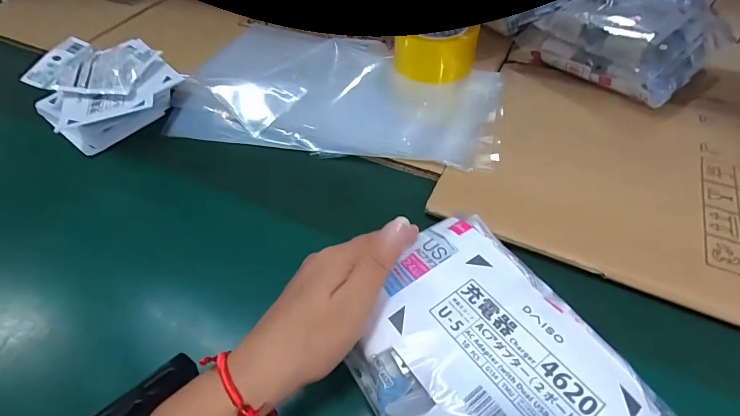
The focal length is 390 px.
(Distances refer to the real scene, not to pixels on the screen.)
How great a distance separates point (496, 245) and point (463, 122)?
20.7 centimetres

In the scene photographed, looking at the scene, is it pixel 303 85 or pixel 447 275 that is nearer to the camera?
pixel 447 275

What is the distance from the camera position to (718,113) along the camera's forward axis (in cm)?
46.8

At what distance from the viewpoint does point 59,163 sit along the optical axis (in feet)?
2.943

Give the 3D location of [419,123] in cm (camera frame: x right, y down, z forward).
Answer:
(5.9, -10.2, 46.6)

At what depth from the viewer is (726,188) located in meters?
0.388

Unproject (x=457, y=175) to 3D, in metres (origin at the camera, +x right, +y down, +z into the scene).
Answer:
(0.121, -0.045, 0.530)

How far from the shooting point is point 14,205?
85.7 centimetres

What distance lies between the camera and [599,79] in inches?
19.62

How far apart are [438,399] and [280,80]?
0.414 metres

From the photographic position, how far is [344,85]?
0.514 metres

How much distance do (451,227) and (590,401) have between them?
0.144 m

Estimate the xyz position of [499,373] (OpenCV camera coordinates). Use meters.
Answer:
(0.077, 0.099, 0.230)

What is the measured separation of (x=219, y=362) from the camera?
0.690ft

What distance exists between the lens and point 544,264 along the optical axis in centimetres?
36.6

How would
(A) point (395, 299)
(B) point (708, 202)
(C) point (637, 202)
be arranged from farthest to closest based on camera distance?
(C) point (637, 202) > (B) point (708, 202) > (A) point (395, 299)

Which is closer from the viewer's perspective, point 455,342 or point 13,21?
point 455,342

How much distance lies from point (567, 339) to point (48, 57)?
0.628 metres

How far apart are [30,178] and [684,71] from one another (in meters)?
1.199

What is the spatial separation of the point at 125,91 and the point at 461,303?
1.446 ft

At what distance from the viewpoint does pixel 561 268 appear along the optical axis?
1.179 ft

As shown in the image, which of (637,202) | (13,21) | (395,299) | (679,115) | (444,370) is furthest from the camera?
(13,21)

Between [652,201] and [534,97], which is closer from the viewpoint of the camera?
[652,201]
